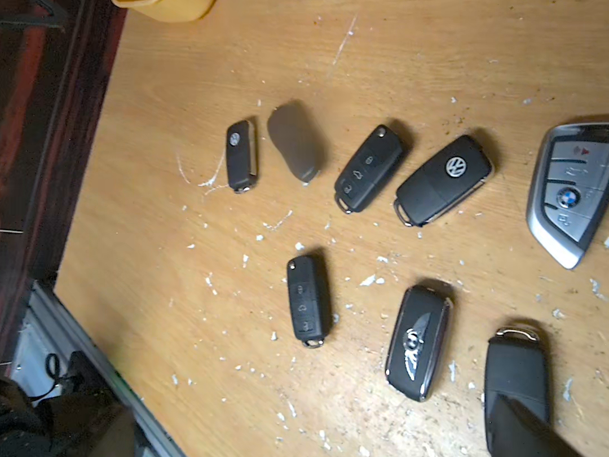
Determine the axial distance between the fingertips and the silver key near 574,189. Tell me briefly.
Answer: 13.2 centimeters.
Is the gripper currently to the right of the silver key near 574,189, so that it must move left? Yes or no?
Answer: No.
